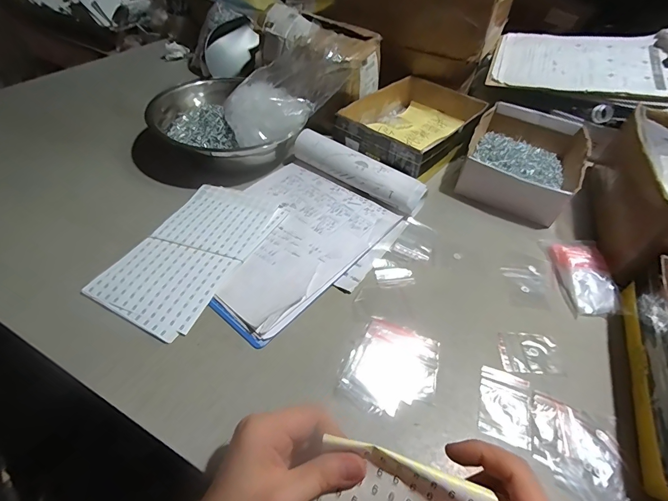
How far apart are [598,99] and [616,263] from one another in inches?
13.88

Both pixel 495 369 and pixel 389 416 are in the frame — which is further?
pixel 495 369

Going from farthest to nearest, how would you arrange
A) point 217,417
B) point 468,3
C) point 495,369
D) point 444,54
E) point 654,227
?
point 444,54 → point 468,3 → point 654,227 → point 495,369 → point 217,417

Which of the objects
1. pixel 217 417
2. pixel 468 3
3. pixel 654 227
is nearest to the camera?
pixel 217 417

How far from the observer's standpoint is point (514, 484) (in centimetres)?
22.1

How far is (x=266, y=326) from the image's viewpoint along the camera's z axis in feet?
1.274

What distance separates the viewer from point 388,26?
0.699 m

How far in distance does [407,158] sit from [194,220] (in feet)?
1.049

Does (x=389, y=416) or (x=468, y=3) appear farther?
(x=468, y=3)

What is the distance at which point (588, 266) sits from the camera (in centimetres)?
47.1

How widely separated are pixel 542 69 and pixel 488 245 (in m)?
0.431

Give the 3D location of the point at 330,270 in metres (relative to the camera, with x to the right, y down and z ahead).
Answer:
(-0.004, 0.025, 0.446)

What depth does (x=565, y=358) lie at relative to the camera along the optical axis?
39.8 cm

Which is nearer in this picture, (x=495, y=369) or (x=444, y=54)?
(x=495, y=369)

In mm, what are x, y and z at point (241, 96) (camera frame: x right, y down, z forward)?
(-146, -244, 574)

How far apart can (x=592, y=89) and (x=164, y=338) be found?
780 mm

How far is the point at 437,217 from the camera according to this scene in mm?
530

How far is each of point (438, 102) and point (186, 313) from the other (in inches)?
24.06

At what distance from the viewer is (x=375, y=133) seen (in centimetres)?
56.3

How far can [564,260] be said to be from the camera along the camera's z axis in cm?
48.6

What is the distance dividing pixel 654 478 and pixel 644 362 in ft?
0.376

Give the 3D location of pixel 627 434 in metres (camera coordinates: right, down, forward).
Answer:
(0.280, 0.176, 0.345)

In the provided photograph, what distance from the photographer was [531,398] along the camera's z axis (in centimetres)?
36.4
